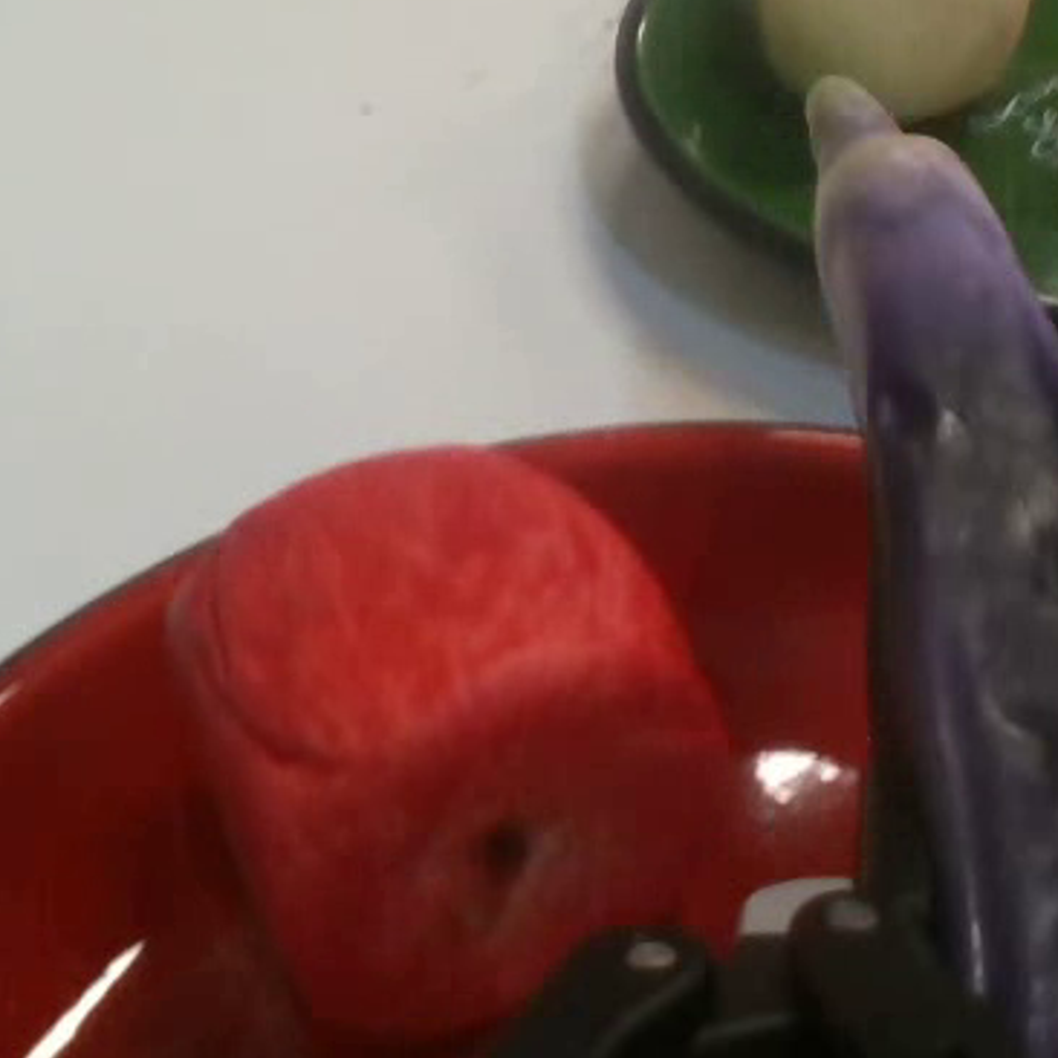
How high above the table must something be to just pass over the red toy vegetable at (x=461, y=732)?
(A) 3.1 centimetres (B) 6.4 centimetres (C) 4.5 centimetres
B
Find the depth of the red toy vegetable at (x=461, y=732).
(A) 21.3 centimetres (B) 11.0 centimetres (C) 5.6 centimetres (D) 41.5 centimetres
A
